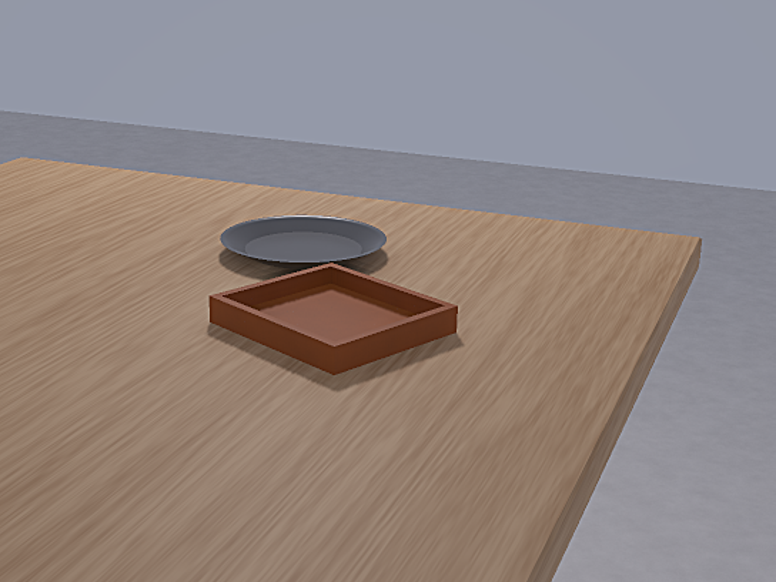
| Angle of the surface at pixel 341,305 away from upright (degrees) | 90 deg |
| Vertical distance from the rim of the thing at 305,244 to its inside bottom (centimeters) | 1.0 cm |
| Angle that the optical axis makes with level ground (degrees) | 19 deg |
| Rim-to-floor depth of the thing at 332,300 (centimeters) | 1.4 cm |
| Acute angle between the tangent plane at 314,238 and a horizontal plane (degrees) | 1 deg |
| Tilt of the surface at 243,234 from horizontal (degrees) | 28 deg |
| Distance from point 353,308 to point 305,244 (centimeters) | 17.1 cm |
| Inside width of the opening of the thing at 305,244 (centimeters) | 13.2 cm |
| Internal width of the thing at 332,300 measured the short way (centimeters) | 10.4 cm |
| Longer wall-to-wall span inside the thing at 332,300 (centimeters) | 11.7 cm |
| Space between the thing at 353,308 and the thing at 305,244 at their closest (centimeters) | 2.5 cm |
